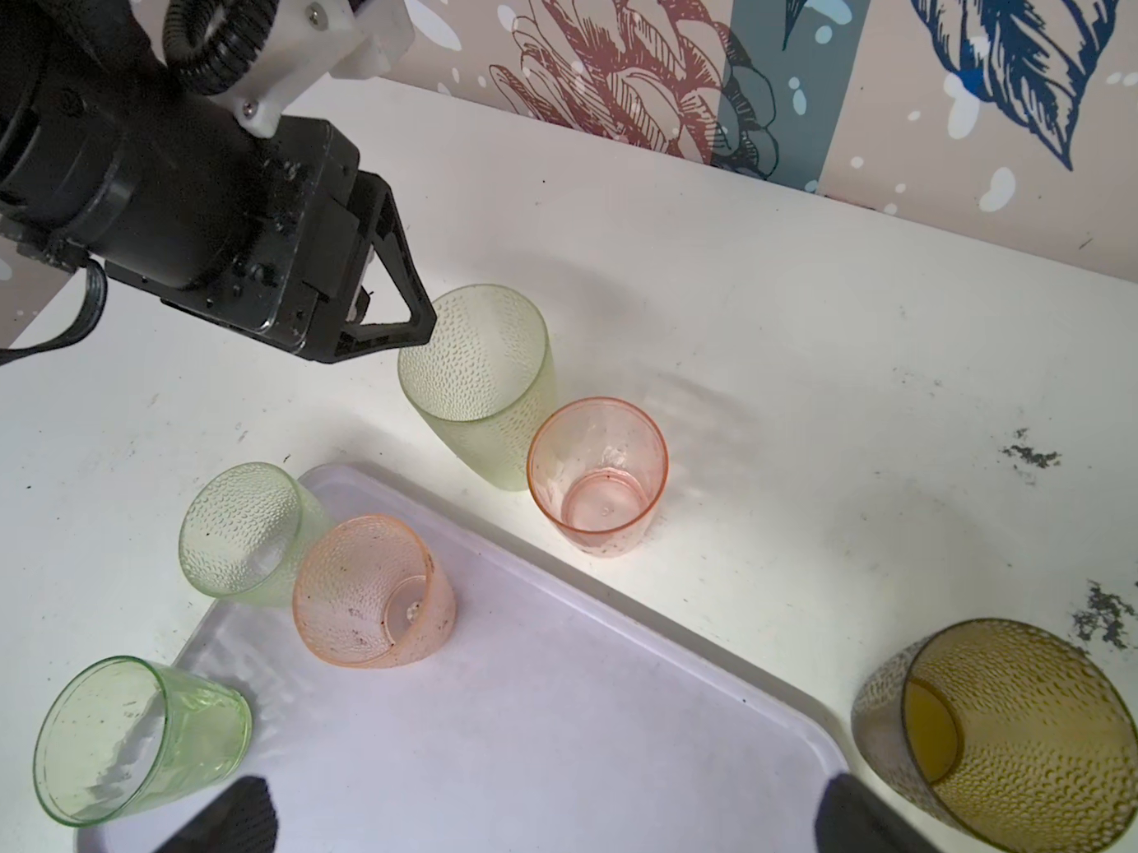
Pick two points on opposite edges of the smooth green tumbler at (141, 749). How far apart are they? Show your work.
Real size ≈ 7.7 cm
Edge pixels: (114, 657), (159, 805)
Size in the image = √((159 − 114)² + (805 − 657)²) = 155 px
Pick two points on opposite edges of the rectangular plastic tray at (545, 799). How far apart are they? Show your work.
Real size ≈ 32.7 cm
Edge pixels: (255, 725), (817, 725)
Size in the image = 817 − 255 = 562 px
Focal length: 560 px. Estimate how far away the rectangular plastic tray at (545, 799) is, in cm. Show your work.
Distance = focal length × real size ÷ size in the image = 560 × 32.7 ÷ 562 = 32.6 cm
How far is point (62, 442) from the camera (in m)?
0.457
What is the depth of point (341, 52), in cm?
19.6
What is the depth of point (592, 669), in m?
0.324
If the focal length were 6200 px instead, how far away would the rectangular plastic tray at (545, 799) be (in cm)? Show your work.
Distance = focal length × real size ÷ size in the image = 6200 × 32.7 ÷ 562 = 360.7 cm
